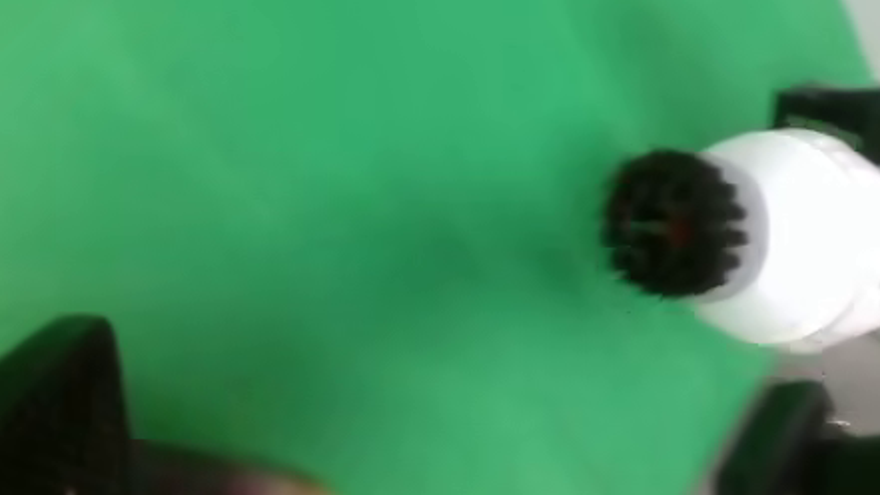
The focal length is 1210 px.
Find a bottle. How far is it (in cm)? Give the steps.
Pixel: (797, 246)
Edges: (795, 350), (834, 139)
Size in pixels = √((834 - 795)² + (350 - 139)²) = 215 px
Actual size ≈ 4.2 cm
Distance = focal length × actual size / size in pixels = 1210 × 4.2 / 215 = 23.6 cm
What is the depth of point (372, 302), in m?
0.49
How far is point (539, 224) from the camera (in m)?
0.56
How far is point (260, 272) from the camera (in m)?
0.46
